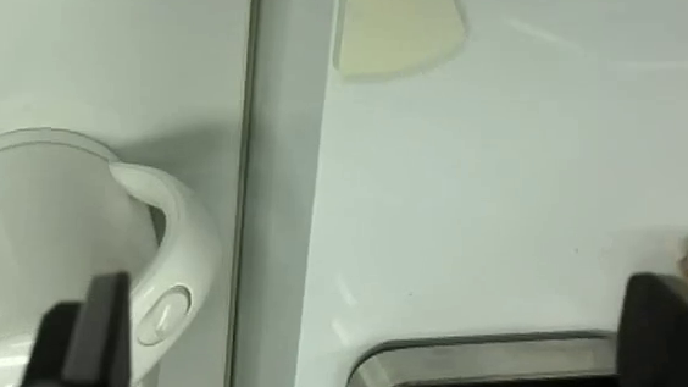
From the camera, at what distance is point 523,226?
2.021 ft

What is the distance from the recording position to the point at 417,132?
0.564m

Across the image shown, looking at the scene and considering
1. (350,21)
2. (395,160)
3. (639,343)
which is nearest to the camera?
(639,343)

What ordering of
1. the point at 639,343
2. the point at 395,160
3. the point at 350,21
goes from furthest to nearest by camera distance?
the point at 395,160
the point at 350,21
the point at 639,343

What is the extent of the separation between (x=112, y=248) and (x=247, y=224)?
186 millimetres

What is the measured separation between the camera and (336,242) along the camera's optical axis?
1.916ft

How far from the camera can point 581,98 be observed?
584 mm

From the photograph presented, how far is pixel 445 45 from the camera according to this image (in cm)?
53.1

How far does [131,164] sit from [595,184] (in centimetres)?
30.7

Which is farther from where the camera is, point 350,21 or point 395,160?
point 395,160

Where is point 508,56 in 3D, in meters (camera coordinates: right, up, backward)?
(0.096, 0.081, -0.557)

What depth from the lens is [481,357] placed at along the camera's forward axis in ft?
2.038

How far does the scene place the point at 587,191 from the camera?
61.7 cm

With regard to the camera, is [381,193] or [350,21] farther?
[381,193]

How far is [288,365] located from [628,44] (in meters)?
0.304

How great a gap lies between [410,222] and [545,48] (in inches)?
5.28

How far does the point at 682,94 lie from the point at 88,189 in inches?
15.08

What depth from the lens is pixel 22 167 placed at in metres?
0.585

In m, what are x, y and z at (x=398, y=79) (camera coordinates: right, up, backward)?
(0.031, 0.067, -0.543)

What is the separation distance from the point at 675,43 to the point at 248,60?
0.916ft

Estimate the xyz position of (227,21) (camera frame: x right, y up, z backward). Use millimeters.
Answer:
(-82, 121, -626)

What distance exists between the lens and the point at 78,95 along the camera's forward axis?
0.611m
